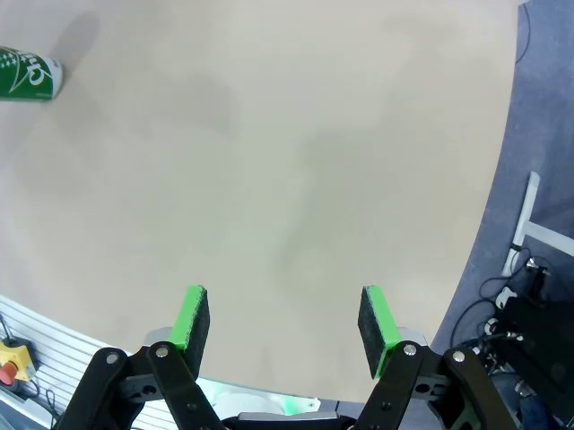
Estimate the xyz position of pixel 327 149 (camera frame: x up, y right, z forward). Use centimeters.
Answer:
(7.0, 3.8, 30.5)

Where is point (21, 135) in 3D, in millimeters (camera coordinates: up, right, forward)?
(104, -322, 285)

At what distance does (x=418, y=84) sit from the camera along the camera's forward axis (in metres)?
0.293

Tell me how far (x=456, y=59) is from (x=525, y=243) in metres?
1.308

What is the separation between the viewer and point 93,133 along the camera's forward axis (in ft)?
0.953

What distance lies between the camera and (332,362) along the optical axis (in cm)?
35.8

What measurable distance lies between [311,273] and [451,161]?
0.192m

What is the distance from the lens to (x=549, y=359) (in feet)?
2.782

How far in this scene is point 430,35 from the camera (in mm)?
281

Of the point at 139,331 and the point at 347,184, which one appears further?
the point at 139,331

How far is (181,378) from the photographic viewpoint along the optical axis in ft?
0.260

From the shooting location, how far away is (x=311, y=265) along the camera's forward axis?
1.083 ft

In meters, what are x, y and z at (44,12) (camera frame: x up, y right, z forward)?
(0.258, -0.301, 0.253)

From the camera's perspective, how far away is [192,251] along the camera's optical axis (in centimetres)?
32.1

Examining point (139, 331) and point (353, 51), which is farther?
point (139, 331)

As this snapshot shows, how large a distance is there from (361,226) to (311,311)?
0.350 ft

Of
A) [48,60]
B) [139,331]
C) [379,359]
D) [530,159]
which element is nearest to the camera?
[379,359]

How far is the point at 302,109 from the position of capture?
0.970 ft

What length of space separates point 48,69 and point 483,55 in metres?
0.469

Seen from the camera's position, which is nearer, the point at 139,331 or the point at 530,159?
the point at 139,331

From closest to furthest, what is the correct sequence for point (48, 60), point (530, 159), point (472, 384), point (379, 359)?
point (472, 384) → point (379, 359) → point (48, 60) → point (530, 159)

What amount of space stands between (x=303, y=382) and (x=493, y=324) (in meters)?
1.297

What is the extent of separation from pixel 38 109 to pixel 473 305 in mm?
1582
